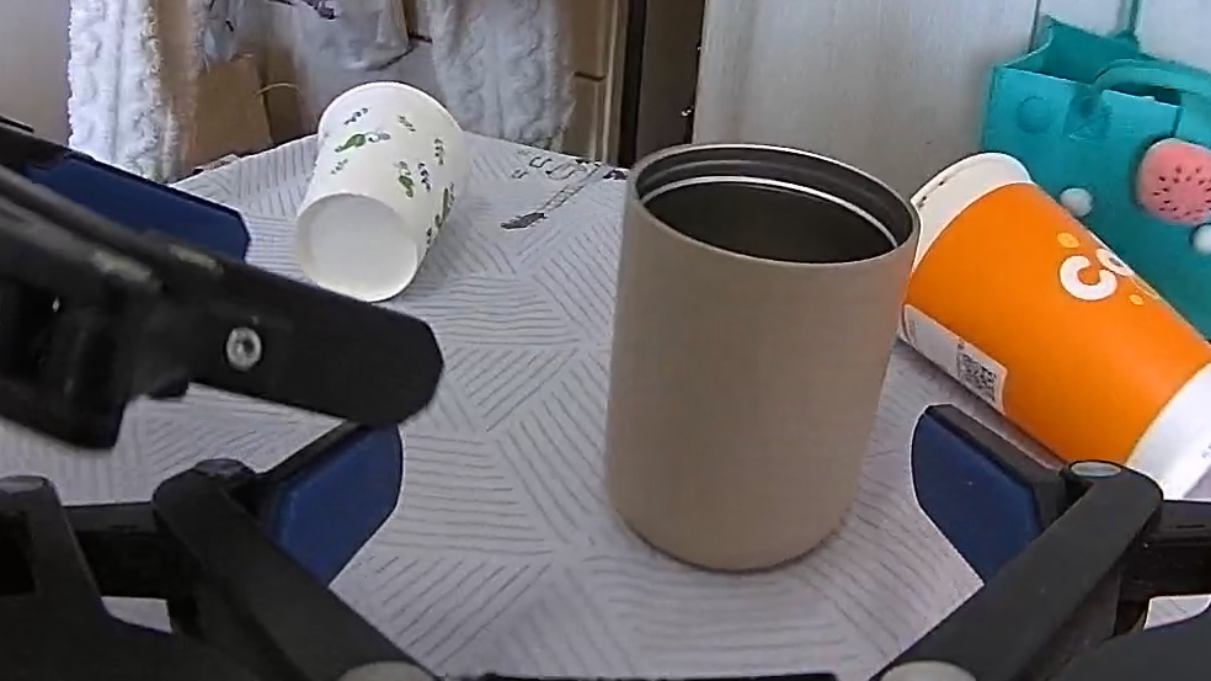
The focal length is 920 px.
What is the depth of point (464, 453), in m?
0.283
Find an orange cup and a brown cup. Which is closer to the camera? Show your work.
Orange cup: at (1022, 303), depth ≈ 29.4 cm
Brown cup: at (768, 265), depth ≈ 20.1 cm
Comparison: 20.1 < 29.4
Answer: brown cup
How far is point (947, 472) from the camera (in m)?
0.115
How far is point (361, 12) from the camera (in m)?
1.288
